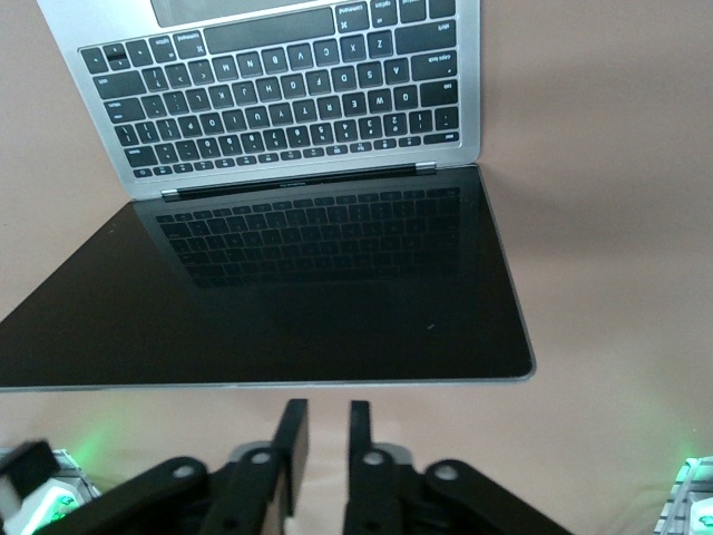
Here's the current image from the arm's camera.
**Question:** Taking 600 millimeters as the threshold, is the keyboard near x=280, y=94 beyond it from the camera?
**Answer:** No

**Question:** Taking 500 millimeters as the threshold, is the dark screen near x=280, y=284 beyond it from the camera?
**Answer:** No

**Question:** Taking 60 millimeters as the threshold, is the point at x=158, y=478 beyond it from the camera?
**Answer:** Yes

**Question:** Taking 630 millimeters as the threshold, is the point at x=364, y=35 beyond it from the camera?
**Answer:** No

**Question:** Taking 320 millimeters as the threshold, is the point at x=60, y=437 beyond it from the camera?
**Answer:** Yes

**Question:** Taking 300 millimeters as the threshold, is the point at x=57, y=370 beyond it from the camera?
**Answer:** No

